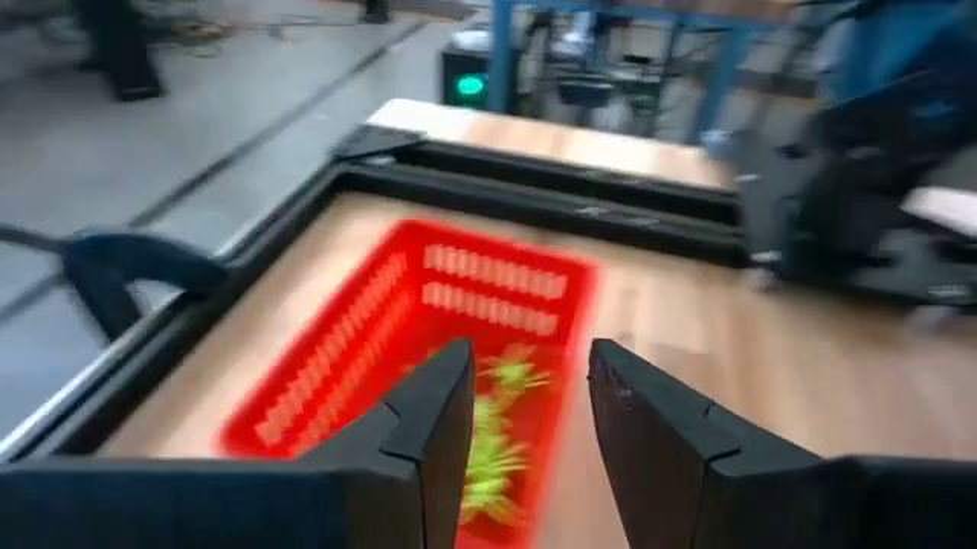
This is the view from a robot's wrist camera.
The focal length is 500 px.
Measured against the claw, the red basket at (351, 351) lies left.
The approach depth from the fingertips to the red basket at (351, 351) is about 117 mm.
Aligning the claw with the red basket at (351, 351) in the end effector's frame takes 78 mm left and 60 mm down.
